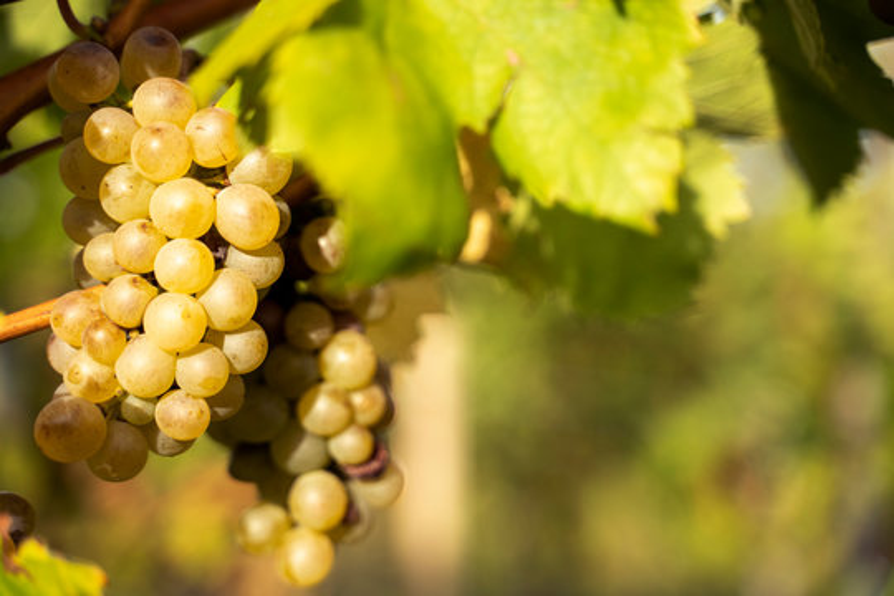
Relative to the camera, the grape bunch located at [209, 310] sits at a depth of 28 centimetres.
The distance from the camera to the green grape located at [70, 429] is 27 centimetres.
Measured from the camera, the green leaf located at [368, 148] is 22 centimetres away.
